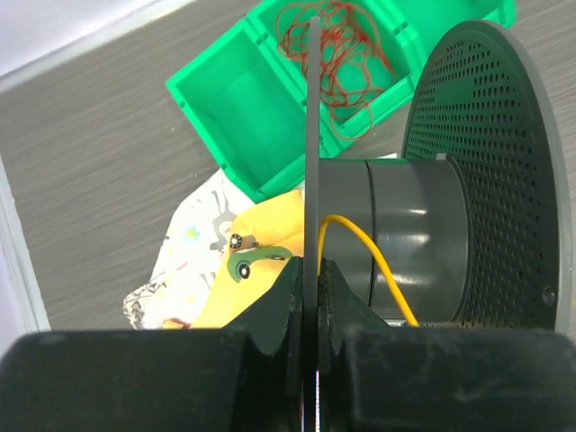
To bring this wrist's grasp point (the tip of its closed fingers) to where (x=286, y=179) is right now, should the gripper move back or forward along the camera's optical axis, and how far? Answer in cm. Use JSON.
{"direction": "forward", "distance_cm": 31.3}

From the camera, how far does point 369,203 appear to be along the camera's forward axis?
15.6 centimetres

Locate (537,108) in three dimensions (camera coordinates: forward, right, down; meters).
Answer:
(0.108, 0.073, -0.032)

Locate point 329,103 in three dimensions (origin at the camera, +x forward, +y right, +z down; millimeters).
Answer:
(484, 53, -141)

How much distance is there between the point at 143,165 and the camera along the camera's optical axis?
0.55m

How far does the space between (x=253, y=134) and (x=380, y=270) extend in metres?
0.39

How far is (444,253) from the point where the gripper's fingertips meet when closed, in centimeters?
5.4

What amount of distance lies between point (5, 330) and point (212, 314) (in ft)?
1.17

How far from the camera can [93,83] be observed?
576 millimetres

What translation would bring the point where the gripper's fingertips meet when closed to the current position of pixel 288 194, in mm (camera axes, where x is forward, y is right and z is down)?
(312, -7, -44)

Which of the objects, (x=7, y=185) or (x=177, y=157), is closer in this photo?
(x=177, y=157)

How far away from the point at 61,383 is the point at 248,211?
17.10 inches

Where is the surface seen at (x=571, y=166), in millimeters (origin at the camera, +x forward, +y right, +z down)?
(424, 329, -58)

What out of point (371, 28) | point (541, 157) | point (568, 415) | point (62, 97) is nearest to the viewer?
point (568, 415)

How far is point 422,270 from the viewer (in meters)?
0.15

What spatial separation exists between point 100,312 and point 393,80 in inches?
19.77

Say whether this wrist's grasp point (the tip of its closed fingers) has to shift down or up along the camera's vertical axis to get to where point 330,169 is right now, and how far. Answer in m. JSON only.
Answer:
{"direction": "up", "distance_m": 0.038}

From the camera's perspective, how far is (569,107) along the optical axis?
42.7cm

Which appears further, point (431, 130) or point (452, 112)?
point (431, 130)

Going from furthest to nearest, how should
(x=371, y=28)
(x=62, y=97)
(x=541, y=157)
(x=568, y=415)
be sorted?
1. (x=62, y=97)
2. (x=371, y=28)
3. (x=541, y=157)
4. (x=568, y=415)

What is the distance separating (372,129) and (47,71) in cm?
48.4

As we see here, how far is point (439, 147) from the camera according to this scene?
7.21 inches

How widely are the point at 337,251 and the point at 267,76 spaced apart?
1.346ft

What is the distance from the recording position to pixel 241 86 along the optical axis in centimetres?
51.8

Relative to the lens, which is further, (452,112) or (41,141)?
(41,141)

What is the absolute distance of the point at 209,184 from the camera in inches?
19.48

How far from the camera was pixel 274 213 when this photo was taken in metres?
0.46
